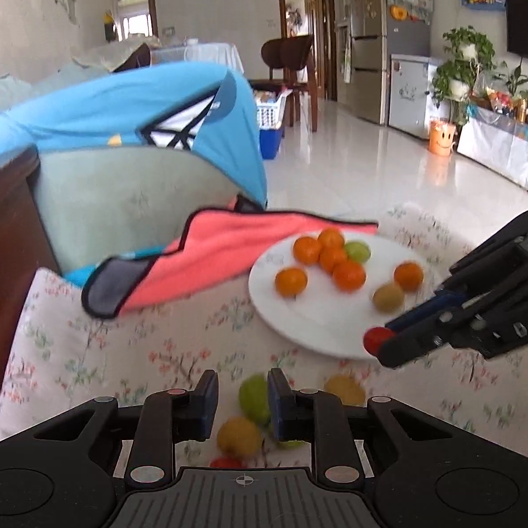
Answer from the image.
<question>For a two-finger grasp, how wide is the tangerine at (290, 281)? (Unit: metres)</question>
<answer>0.031</answer>
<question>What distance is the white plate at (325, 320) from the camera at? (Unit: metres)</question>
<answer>0.296</answer>
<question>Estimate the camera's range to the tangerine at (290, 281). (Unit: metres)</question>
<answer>0.311</answer>
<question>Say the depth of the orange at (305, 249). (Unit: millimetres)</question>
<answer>353</answer>
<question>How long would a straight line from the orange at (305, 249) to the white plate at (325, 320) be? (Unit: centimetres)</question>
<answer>9.2</answer>
